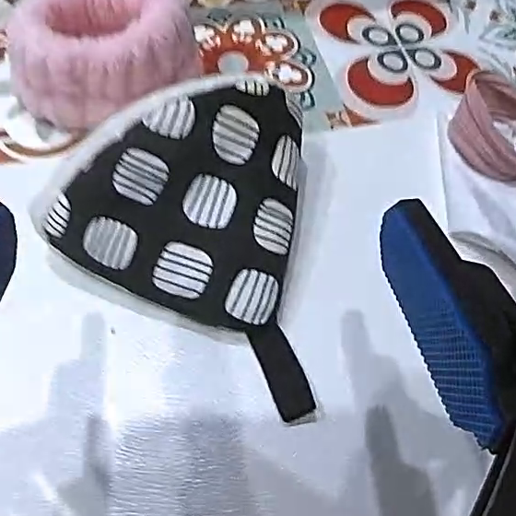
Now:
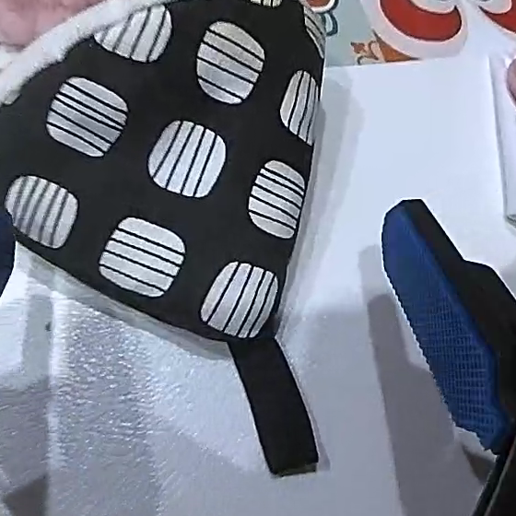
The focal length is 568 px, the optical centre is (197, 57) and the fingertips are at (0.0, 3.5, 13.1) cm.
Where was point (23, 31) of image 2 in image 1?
[76, 118]
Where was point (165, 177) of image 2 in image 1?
[195, 215]
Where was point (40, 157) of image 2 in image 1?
[108, 205]
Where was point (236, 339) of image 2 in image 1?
[251, 325]
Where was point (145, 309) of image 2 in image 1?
[185, 308]
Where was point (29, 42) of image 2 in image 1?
[90, 127]
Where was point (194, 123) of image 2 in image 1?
[213, 176]
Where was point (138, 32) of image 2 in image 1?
[172, 117]
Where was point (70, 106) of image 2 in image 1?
[128, 169]
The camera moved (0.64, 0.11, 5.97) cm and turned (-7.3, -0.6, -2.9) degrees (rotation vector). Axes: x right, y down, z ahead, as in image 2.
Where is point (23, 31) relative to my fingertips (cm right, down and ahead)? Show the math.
In image 1: (76, 118)
Lens distortion: small
Corrected for the turn = (76, 118) rotated by (7.3, 0.6, 2.9) degrees = (82, 39)
Disparity in x = 82 - 23 = 59 px
Pixels from centre = 82 - 197 = -115 px
Depth = (focal length * move right - pixels from centre * move ahead) / disparity = (568 * 0.64 - (-115) * 5.97) / 59 = (363.52 - (-686.55)) / 59 = 1050.07 / 59 = 17.8 cm
Right of the camera: about -5.7 cm
Down from the camera: about -0.8 cm
From the fingertips = (right, down, depth) - fingertips = (-5.7, -0.8, 17.8) - (0.0, 3.5, 13.1) = (-5.7, -4.3, 4.7) cm
Between the fingers? no
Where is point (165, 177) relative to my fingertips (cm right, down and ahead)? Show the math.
In image 1: (195, 215)
Lens distortion: too large to triangulate
Estimated depth: about 12.4 cm
Right of the camera = (x - centre x) * depth / focal length = (165 - 197) * 12.4 / 568 = -0.7 cm
Down from the camera = (y - centre y) * depth / focal length = (177 - 57) * 12.4 / 568 = 2.6 cm
From the fingertips = (right, down, depth) - fingertips = (-0.7, 2.6, 12.4) - (0.0, 3.5, 13.1) = (-0.7, -0.9, -0.7) cm
Between the fingers? yes
